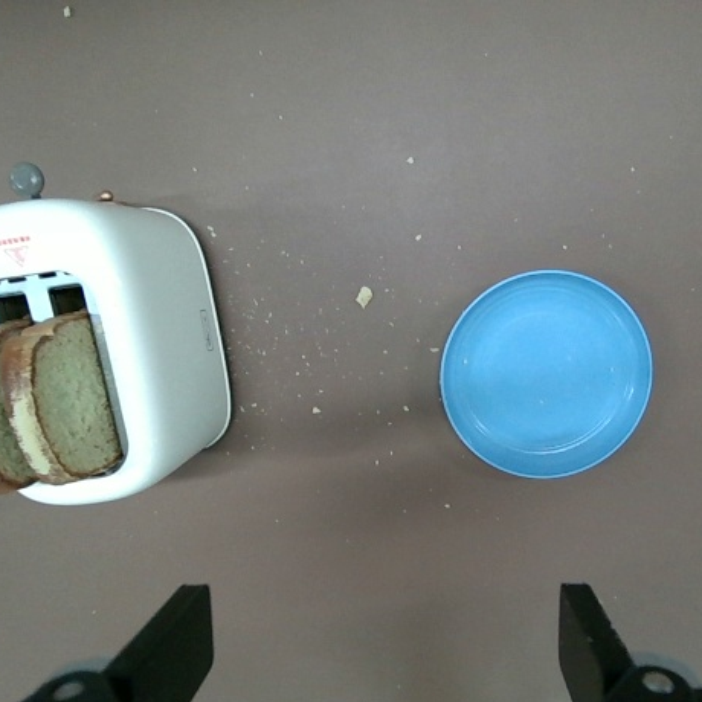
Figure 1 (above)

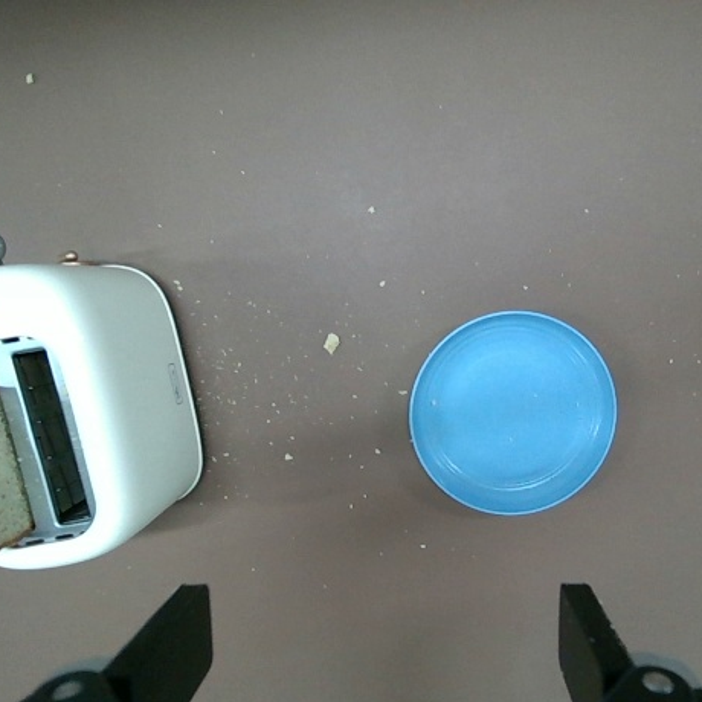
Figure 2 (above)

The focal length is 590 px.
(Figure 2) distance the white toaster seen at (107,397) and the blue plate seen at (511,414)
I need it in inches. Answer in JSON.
{"result_in": 13.9}

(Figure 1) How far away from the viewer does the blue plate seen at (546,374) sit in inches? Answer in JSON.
{"result_in": 22.5}

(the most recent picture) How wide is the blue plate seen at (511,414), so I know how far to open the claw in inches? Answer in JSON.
{"result_in": 7.9}

